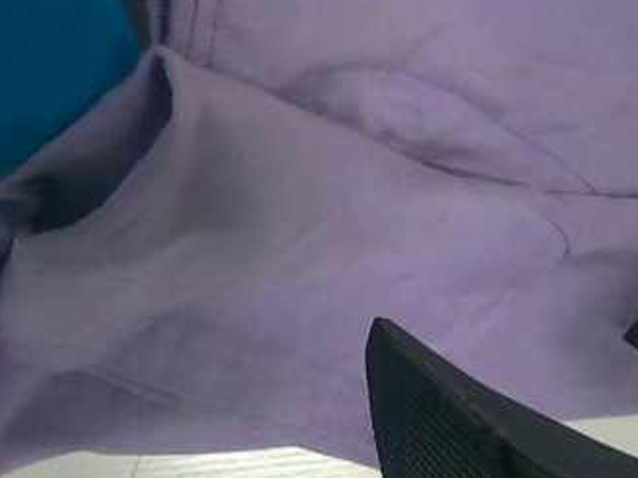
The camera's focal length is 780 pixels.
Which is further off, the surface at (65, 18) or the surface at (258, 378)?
surface at (258, 378)
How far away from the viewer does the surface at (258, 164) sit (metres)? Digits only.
0.161
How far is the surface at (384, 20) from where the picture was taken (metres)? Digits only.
0.195
